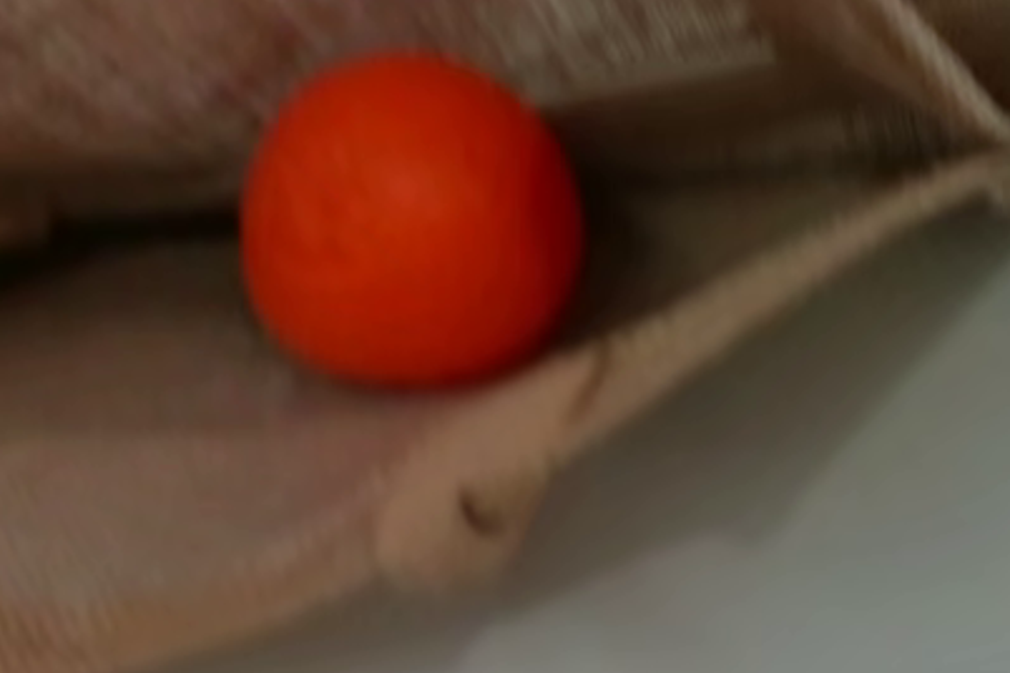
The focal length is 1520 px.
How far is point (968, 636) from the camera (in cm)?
28.9
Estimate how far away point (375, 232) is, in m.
0.32
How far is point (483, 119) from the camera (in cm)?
33.4
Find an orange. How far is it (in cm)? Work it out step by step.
Pixel: (413, 219)
Endpoints: (412, 53), (412, 385)
Apparent span = 385 - 53 = 332 px
True span ~ 7.4 cm
Distance = focal length * true span / apparent span = 1520 * 7.4 / 332 = 33.9 cm
